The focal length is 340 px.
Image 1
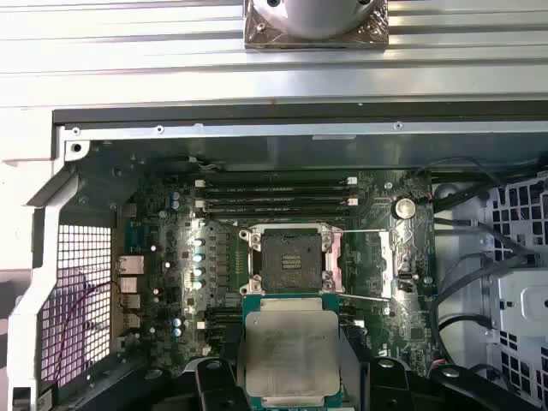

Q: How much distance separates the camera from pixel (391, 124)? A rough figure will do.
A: 19 cm
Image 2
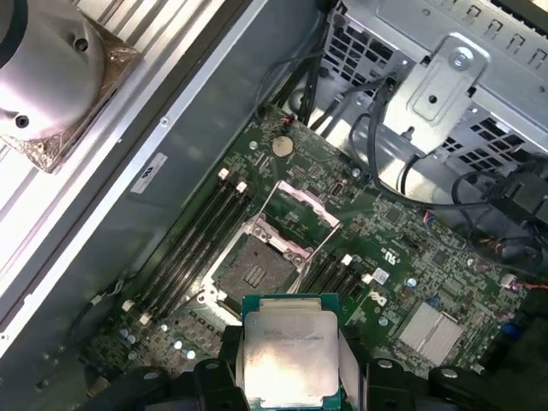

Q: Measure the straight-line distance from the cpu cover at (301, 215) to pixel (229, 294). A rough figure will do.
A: 10 cm
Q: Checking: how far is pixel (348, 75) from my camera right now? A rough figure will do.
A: 32 cm
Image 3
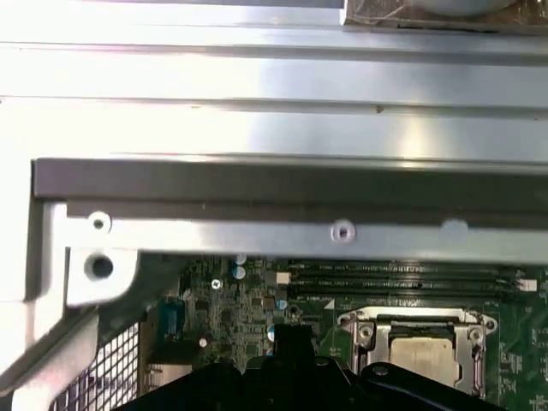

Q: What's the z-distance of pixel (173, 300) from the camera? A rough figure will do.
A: 21 cm
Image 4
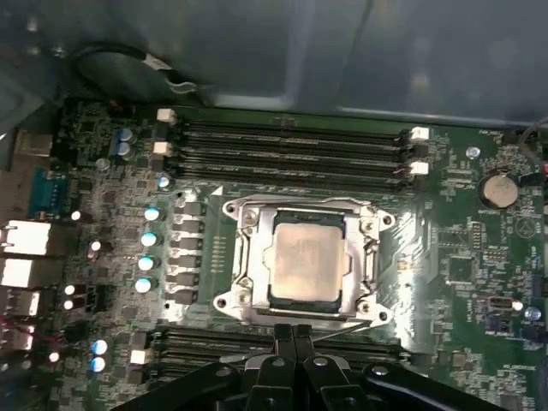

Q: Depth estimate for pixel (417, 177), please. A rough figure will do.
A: 19 cm
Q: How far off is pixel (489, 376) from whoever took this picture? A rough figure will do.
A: 19 cm
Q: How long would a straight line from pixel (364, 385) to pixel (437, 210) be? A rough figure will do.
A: 13 cm
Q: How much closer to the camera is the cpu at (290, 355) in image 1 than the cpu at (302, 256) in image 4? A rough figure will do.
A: 4 cm
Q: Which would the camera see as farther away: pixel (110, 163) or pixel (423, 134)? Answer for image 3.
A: pixel (423, 134)
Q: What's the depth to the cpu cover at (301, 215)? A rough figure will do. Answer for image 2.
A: 32 cm
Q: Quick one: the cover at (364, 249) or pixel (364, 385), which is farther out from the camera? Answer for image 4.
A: the cover at (364, 249)
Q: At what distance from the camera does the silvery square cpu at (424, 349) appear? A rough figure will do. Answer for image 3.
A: 21 cm
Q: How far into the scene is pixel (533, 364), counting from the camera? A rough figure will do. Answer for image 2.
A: 26 cm
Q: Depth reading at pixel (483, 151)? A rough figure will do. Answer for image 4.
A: 21 cm
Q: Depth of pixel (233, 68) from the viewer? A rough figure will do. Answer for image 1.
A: 34 cm
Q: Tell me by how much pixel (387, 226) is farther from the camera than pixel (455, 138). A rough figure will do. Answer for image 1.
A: 12 cm
